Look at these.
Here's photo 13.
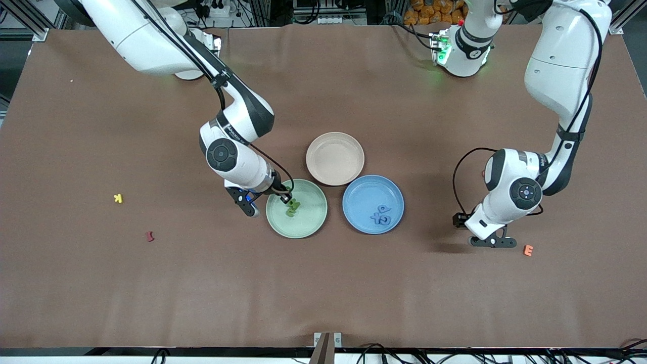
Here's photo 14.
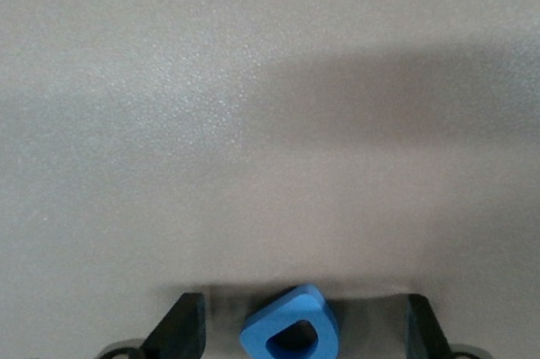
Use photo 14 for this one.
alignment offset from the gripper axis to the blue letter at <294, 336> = 0.4 cm left; 0.6 cm down
